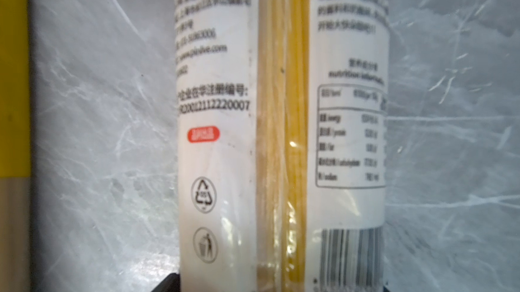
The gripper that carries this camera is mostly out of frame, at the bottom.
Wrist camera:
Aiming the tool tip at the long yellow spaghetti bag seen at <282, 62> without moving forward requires 0.002 m right and 0.088 m up.
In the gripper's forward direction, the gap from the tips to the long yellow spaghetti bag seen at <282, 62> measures 0.009 m.
